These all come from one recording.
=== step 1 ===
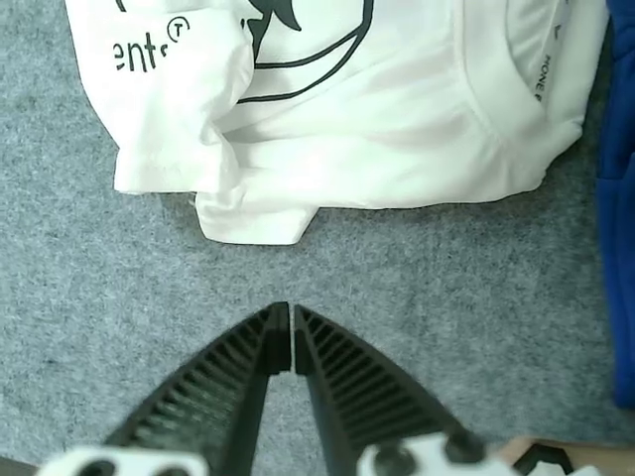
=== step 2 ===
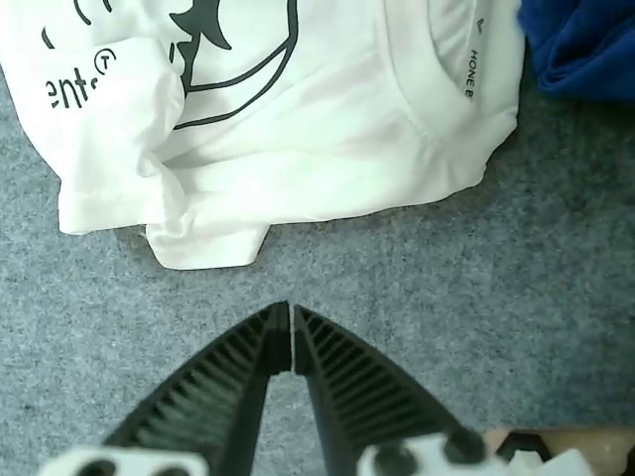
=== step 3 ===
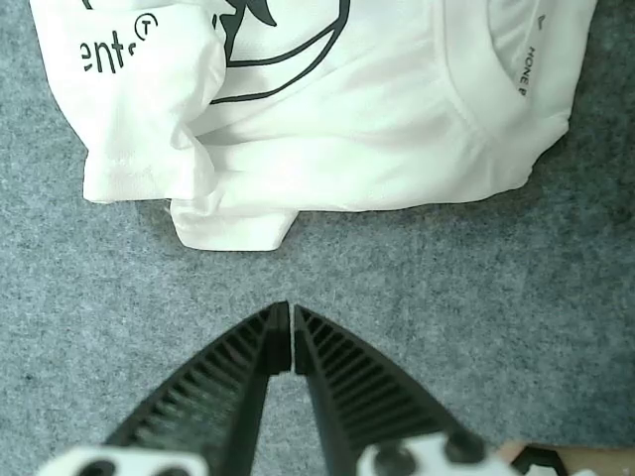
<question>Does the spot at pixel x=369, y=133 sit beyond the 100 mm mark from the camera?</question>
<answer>Yes</answer>
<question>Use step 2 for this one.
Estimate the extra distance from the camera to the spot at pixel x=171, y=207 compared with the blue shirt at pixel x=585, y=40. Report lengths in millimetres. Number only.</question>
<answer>36</answer>
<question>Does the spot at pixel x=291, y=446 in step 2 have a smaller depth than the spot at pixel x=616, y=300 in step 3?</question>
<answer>No</answer>
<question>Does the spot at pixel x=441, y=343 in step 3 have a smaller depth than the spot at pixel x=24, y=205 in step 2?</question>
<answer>Yes</answer>
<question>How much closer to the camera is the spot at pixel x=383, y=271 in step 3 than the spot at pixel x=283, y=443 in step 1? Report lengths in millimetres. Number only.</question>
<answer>38</answer>
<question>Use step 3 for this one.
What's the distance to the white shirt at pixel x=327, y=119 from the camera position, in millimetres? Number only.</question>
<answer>195</answer>
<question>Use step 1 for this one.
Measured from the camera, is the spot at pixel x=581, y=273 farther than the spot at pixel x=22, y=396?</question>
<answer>No</answer>
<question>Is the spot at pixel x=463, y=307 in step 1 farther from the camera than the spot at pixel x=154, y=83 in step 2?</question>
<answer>Yes</answer>
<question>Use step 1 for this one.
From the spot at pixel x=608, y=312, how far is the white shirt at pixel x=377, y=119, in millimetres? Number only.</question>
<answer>133</answer>
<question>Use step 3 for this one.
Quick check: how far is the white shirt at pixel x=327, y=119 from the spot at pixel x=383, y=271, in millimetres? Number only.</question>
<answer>74</answer>
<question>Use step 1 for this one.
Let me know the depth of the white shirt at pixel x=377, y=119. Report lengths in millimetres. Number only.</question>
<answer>199</answer>
